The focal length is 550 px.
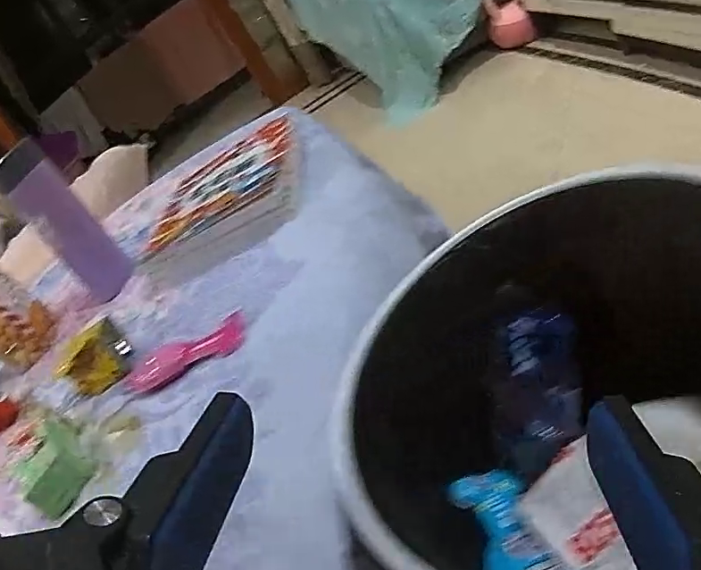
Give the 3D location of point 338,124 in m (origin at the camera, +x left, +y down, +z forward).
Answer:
(0.052, -0.619, 2.077)

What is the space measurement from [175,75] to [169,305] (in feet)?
11.96

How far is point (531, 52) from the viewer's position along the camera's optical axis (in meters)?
1.67

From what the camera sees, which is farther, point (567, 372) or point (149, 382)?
point (149, 382)

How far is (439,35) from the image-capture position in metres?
1.69

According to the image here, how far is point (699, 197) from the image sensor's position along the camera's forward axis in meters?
0.20

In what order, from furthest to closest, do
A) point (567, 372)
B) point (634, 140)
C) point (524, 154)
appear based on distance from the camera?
point (524, 154), point (634, 140), point (567, 372)

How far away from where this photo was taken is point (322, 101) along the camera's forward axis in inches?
95.36

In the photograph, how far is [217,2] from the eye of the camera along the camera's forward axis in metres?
2.47

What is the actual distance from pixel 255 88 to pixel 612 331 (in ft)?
11.08

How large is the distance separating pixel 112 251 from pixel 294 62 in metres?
2.43

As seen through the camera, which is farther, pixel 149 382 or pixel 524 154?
pixel 524 154

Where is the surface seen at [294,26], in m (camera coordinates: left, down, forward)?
(0.296, -1.234, 2.440)

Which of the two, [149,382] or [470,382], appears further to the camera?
[149,382]

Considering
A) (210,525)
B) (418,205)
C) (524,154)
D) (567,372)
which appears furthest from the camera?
(524,154)

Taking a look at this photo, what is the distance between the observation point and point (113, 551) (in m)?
0.07

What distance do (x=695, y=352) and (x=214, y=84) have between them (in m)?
3.93

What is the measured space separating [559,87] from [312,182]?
1213 mm

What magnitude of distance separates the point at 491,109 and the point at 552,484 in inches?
57.78

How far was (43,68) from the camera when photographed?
123.77 inches

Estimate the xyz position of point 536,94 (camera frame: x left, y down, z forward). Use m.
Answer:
(-0.528, -0.550, 1.455)

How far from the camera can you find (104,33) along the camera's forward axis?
317.6 cm

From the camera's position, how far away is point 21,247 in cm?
196.6
